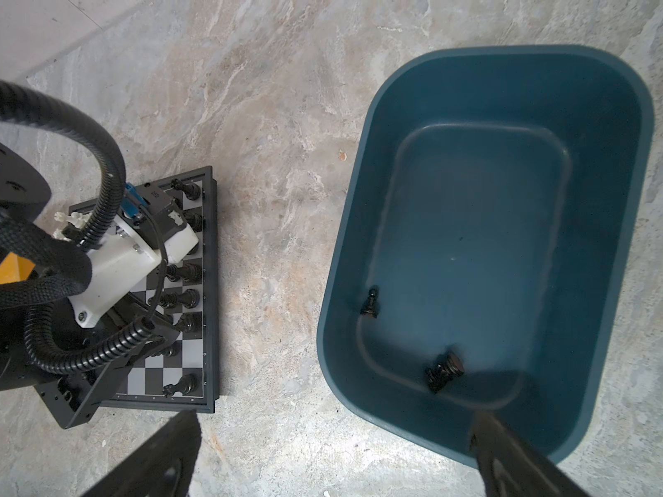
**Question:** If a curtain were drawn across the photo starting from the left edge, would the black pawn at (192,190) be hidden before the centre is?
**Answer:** Yes

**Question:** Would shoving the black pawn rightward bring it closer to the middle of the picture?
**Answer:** Yes

